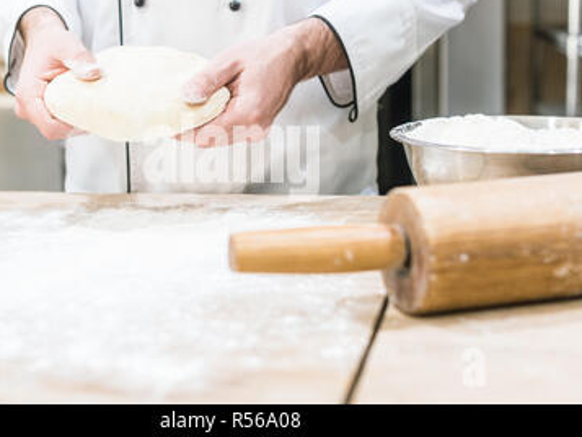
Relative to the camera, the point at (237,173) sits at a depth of 4.6ft.
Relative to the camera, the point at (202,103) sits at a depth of 4.0ft.
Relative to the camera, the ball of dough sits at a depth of 4.1ft.
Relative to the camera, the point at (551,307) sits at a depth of 3.1ft.
